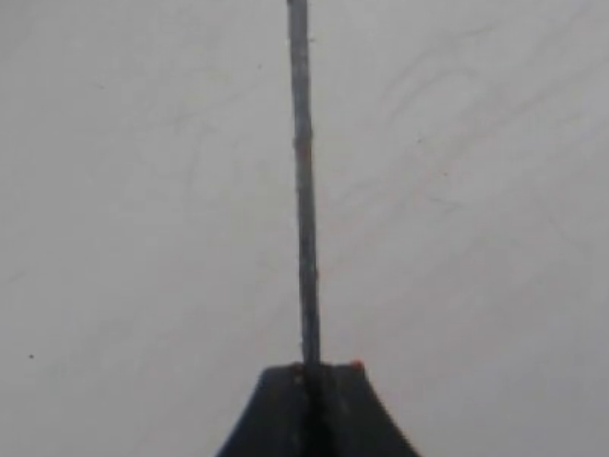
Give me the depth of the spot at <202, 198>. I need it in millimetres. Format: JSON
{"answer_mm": 241}
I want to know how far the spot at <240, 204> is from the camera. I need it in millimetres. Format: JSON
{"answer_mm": 237}
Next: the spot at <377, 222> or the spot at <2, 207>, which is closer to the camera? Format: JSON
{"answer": "spot at <377, 222>"}
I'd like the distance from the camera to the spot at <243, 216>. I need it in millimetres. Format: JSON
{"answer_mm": 238}
